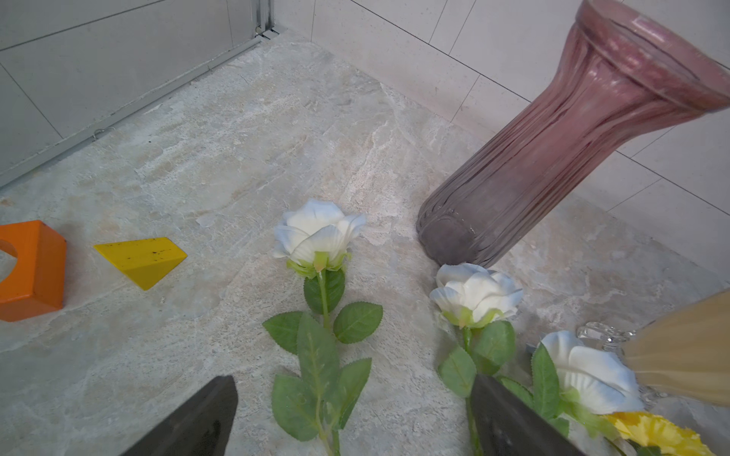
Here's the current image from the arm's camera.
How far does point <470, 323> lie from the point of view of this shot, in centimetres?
~24.1 cm
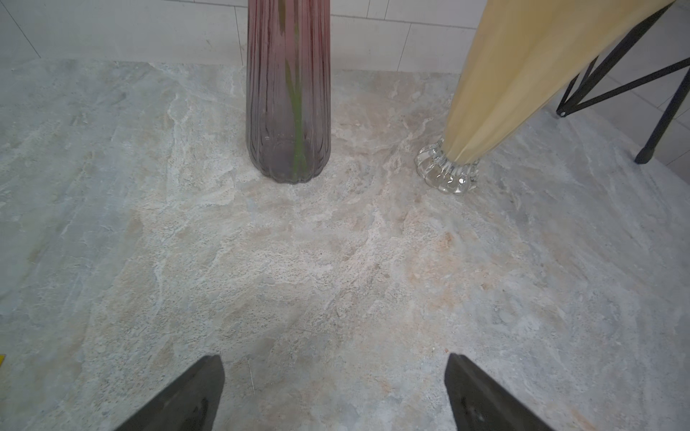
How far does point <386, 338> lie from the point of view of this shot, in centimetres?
~21.5 cm
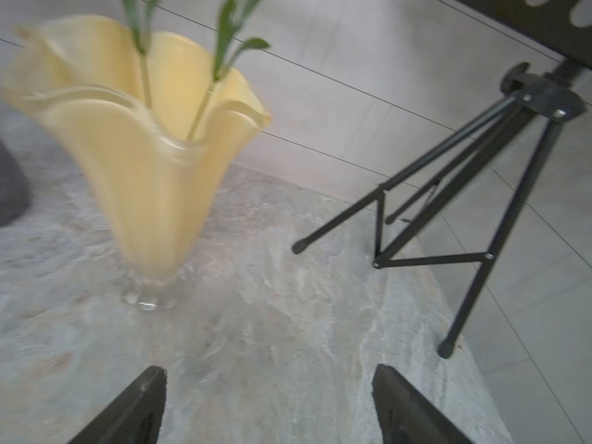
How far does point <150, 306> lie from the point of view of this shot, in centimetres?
~27.8 cm
